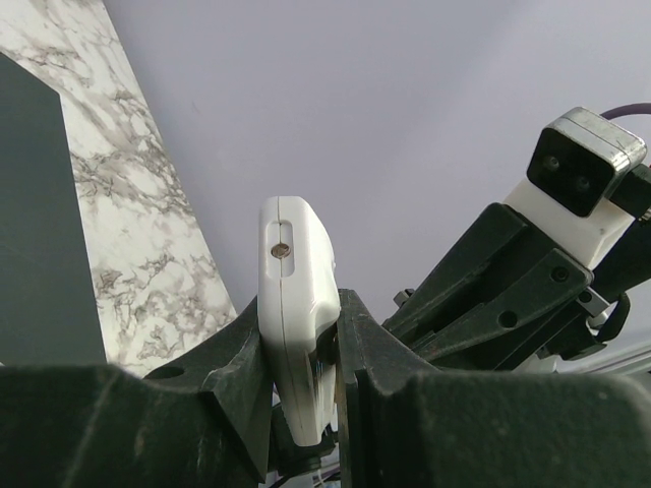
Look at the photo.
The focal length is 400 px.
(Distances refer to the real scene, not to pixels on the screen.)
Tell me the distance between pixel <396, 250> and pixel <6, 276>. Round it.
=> 61 centimeters
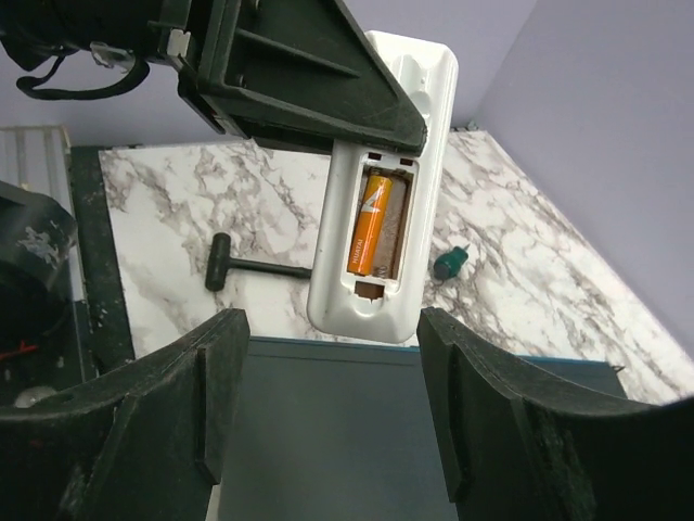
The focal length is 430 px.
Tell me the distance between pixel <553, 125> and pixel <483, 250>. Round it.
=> 30 centimeters
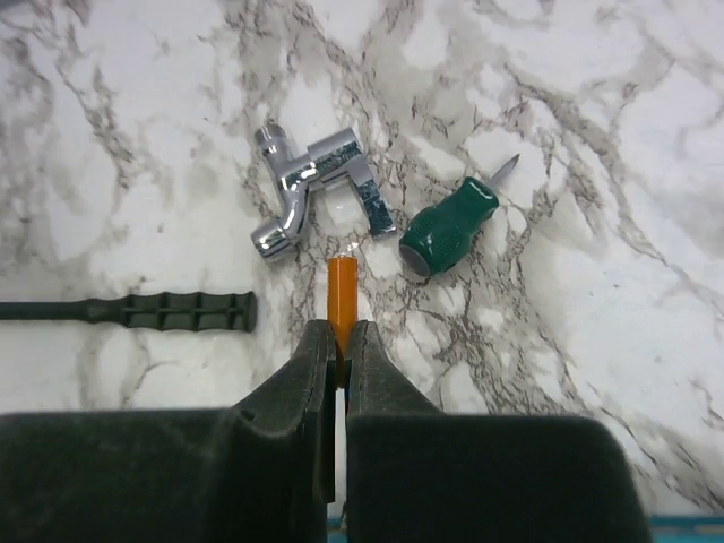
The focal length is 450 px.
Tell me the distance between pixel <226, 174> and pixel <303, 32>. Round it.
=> 12 centimeters
